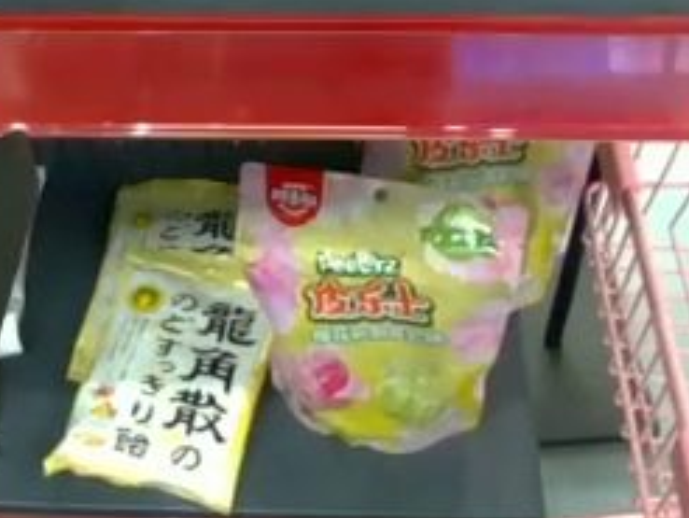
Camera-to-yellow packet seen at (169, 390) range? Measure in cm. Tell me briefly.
63.7 centimeters or so.
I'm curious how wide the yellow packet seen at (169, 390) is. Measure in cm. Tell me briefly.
11.9 centimeters or so.
